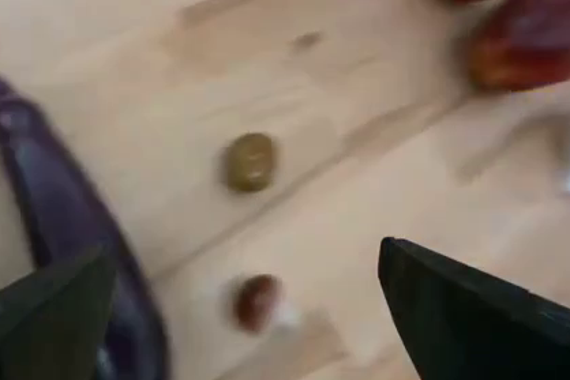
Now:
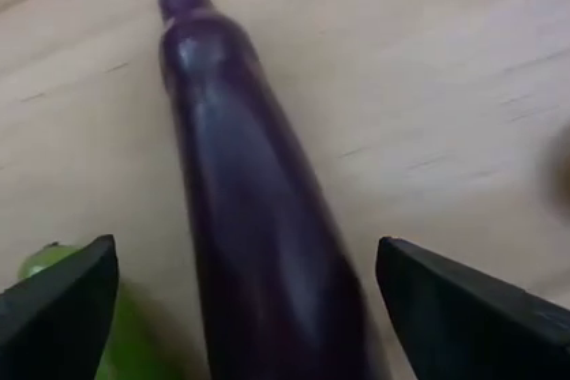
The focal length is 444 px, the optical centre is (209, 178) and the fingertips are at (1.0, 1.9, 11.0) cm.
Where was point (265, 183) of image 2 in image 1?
[70, 196]
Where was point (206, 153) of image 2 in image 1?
[29, 177]
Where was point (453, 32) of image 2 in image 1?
[166, 104]
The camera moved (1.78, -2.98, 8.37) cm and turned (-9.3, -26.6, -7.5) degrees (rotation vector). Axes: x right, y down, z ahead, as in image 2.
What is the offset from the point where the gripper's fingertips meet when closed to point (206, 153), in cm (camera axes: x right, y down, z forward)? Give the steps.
Same point in image 1: (29, 177)
Lens distortion: small
Without the rotation = (29, 177) rotated by (9.3, 26.6, 7.5) degrees = (249, 97)
Parallax in y = 97 - 153 = -56 px
Pixels from centre = 97 - 178 = -81 px
Depth = (focal length · move down - pixels from centre · move ahead) / parallax = (444 · (-2.98) - (-81) · 8.37) / (-56) = (-1323.12 - (-677.97)) / (-56) = -645.15 / (-56) = 11.5 cm
Right of the camera = (x - centre x) · depth / focal length = (206 - 209) · 11.5 / 444 = -0.1 cm
Down from the camera = (y - centre y) · depth / focal length = (153 - 178) · 11.5 / 444 = -0.6 cm
From the fingertips = (right, down, depth) - fingertips = (-0.1, -0.6, 11.5) - (1.0, 1.9, 11.0) = (-1.1, -2.5, 0.5) cm
Between the fingers? no
